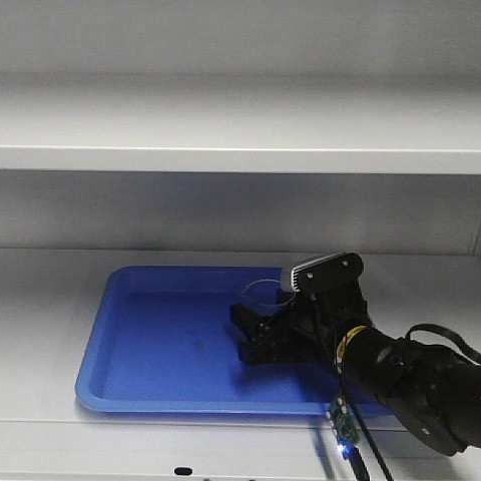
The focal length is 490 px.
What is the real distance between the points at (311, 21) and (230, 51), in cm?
11.5
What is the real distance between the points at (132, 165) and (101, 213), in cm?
42.8
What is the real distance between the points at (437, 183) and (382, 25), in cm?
25.5
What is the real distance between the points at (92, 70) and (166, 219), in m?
0.252
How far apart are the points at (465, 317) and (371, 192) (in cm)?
22.9
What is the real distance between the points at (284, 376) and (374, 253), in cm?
35.6
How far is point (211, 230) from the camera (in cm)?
80.9
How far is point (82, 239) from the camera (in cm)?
81.6
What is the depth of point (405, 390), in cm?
38.7
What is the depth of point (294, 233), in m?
0.804
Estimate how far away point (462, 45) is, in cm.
67.4
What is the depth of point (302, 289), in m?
0.445
